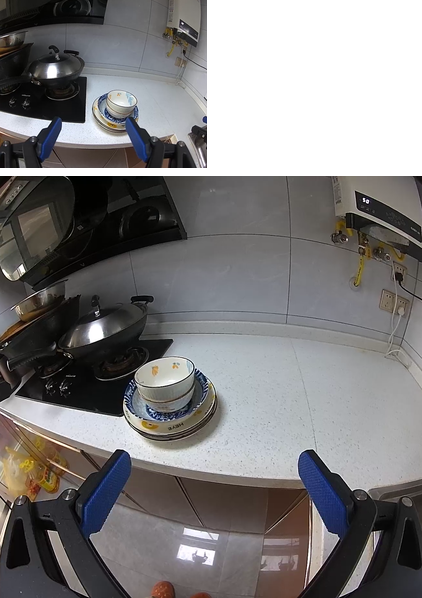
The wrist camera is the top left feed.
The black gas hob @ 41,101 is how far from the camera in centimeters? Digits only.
44
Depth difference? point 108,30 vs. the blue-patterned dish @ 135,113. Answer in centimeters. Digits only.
24
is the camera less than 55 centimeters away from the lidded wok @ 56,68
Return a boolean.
True
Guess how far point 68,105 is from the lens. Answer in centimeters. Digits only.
45
